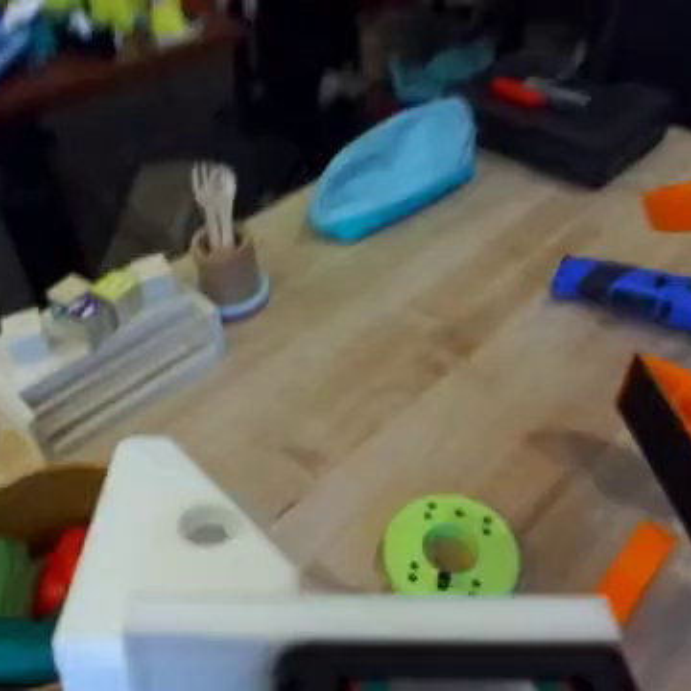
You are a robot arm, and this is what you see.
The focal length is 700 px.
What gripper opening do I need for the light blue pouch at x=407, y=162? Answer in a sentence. The light blue pouch at x=407, y=162 is roughly 4.0 inches across.
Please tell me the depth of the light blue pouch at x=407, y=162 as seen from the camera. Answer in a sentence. The image puts the light blue pouch at x=407, y=162 at a depth of 29.9 inches.
